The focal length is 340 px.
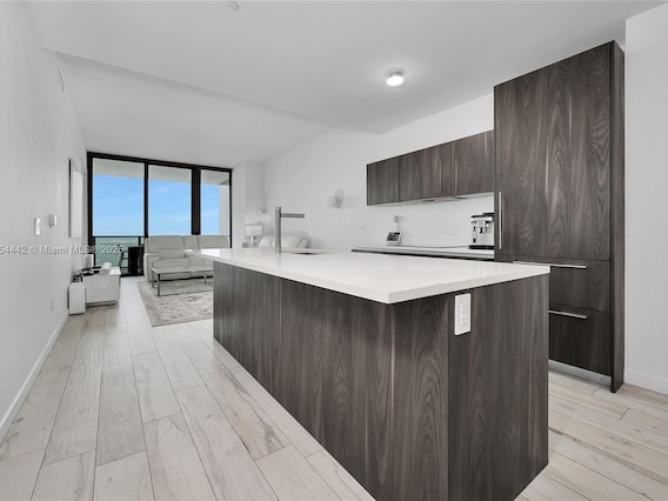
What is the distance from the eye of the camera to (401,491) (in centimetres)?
113

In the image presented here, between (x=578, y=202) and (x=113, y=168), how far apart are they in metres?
8.77

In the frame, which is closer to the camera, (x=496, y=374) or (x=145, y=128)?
(x=496, y=374)

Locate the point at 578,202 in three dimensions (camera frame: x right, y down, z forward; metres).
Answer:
(1.62, -0.32, 2.16)

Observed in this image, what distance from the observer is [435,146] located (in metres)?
3.66

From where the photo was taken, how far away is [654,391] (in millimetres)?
2036

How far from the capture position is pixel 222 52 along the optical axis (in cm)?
265

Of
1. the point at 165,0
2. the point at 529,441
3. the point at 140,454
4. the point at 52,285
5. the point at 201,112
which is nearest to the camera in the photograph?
the point at 529,441

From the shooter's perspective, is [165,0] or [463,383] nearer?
[463,383]

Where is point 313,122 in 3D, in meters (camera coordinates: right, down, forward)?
(-0.31, -2.00, 5.30)

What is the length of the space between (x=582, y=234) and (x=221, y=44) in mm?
2883

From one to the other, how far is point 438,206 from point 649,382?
246 centimetres

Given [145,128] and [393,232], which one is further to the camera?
[145,128]

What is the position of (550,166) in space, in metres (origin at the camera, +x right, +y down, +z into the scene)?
(1.53, -0.59, 2.30)

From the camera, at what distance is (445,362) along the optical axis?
99cm

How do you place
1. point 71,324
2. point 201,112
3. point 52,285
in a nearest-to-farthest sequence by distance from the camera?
point 52,285
point 71,324
point 201,112

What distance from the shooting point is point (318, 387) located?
5.20 feet

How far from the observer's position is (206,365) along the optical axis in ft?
8.41

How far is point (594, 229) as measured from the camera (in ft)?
6.86

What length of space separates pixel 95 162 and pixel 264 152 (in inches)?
142

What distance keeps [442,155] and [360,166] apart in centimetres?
181

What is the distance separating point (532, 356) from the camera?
1.29 m

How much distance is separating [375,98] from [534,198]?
193 cm
